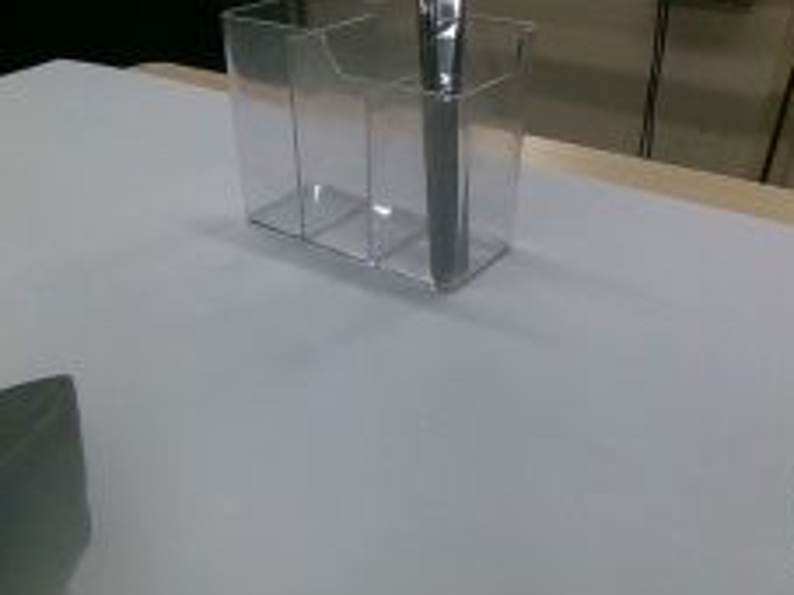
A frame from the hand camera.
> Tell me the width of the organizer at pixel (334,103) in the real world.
132 millimetres
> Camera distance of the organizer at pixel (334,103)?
313 millimetres
